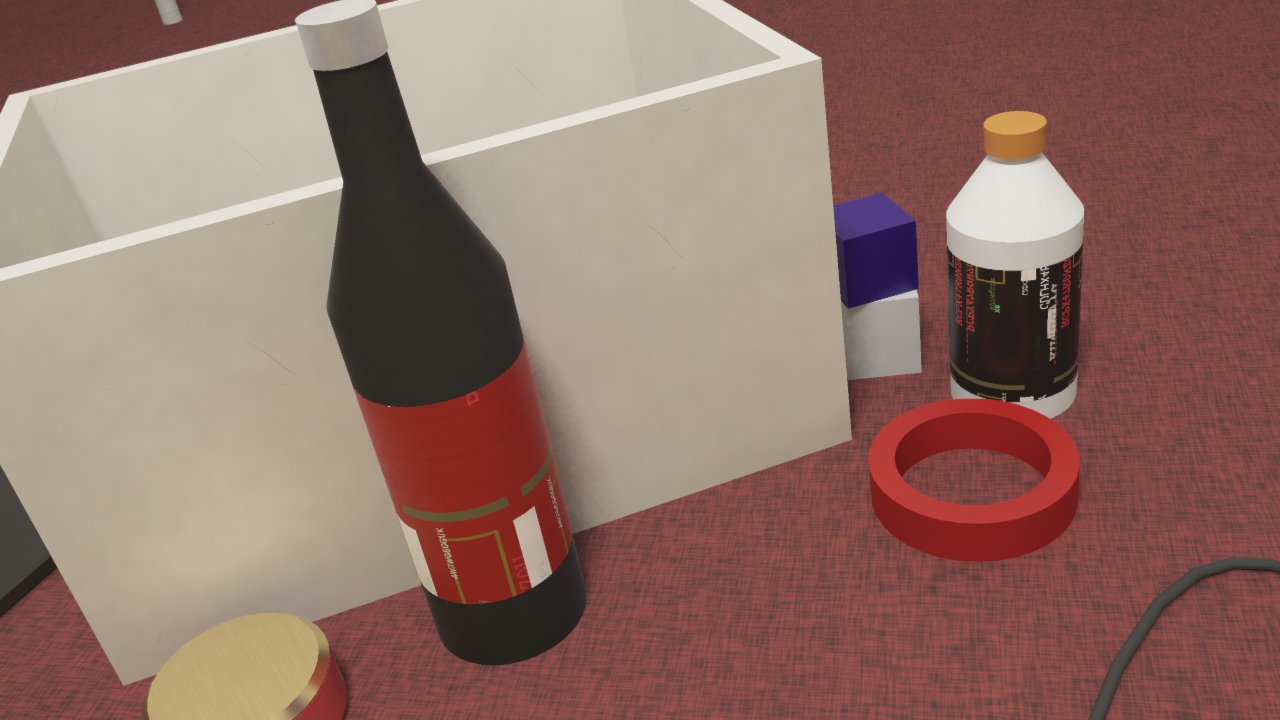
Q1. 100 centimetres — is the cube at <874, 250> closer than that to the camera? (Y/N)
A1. Y

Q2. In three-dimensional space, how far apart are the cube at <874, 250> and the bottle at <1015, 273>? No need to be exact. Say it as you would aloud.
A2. nine centimetres

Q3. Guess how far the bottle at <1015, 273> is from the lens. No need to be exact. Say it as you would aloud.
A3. sixty centimetres

